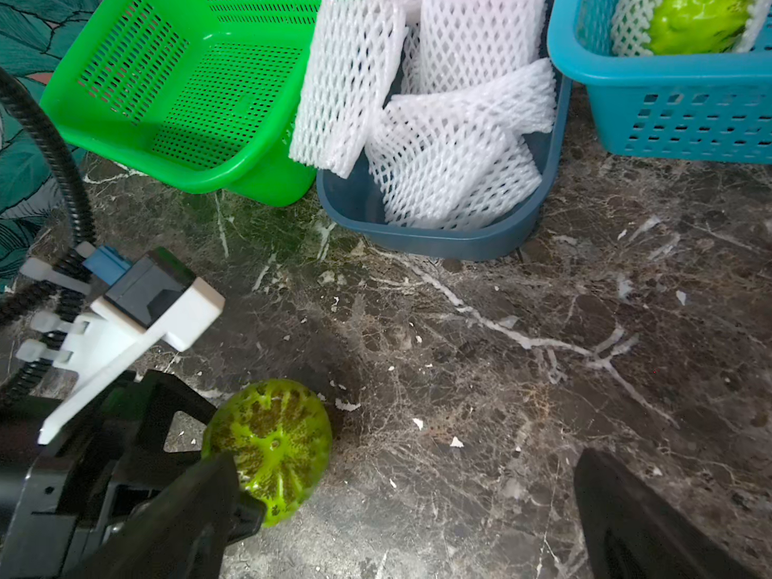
Question: Relative to my fingertips, how far to the side is the fruit at (277, 440)? Tell me briefly.
Answer: I'd say 7.2cm to the left.

